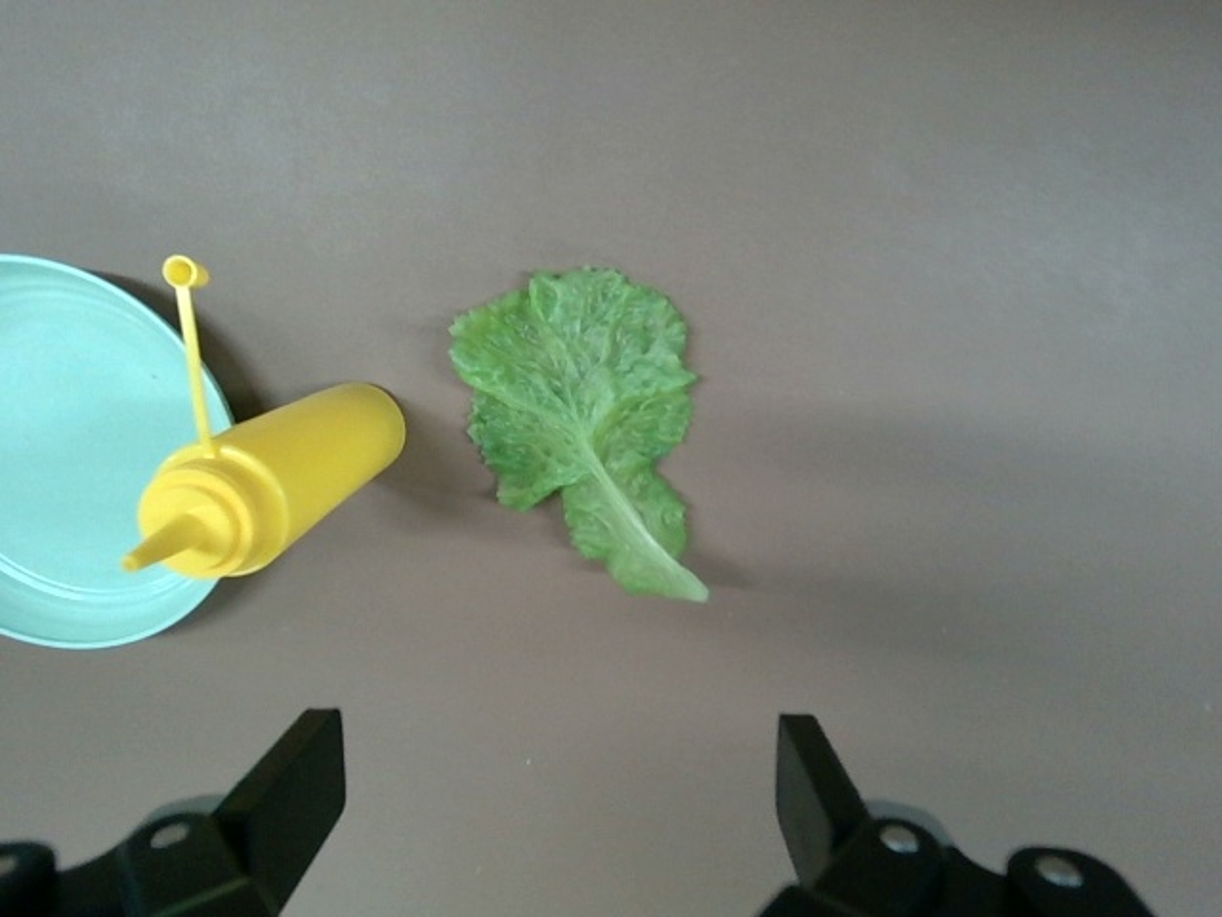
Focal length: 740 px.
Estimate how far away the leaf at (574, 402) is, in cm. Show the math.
Real size ≈ 13.7 cm
Edge pixels: (568, 272), (583, 554)
Apparent size = √((583 − 568)² + (554 − 272)²) = 282 px
Depth = focal length × real size / apparent size = 740 × 13.7 / 282 = 36.0 cm
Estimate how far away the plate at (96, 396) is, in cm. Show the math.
Real size ≈ 18.6 cm
Edge pixels: (107, 283), (107, 644)
Apparent size = 644 − 283 = 361 px
Depth = focal length × real size / apparent size = 740 × 18.6 / 361 = 38.1 cm
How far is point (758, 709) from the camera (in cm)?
41.2
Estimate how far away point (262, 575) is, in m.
0.399
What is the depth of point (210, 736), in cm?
42.5
